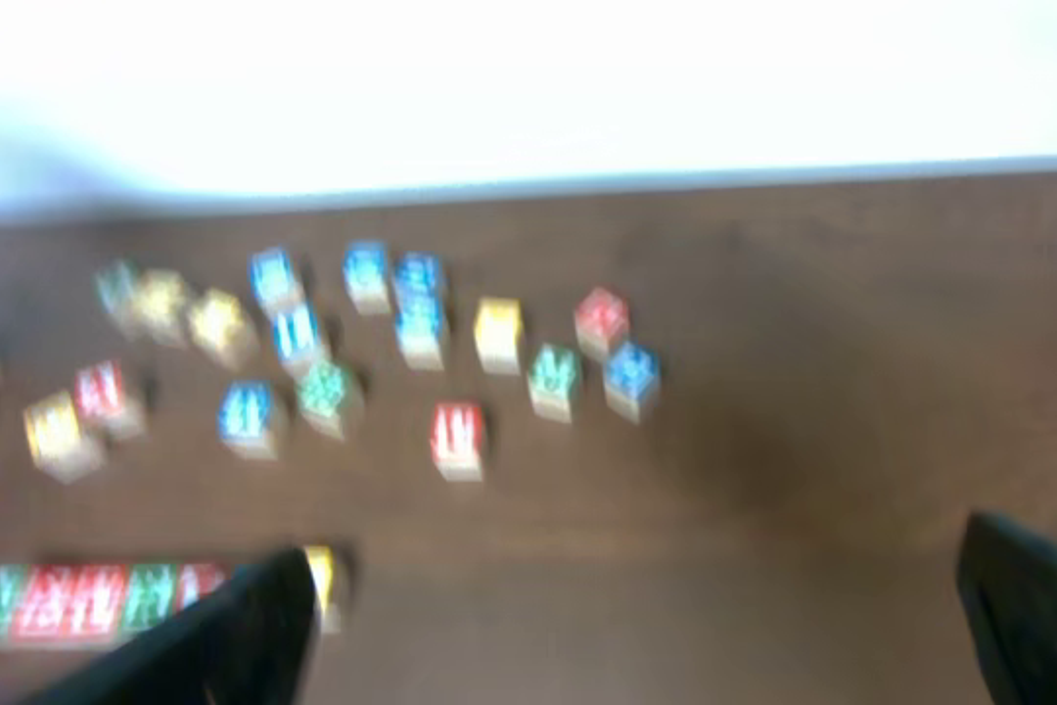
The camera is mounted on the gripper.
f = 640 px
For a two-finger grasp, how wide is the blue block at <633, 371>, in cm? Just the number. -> 3.4
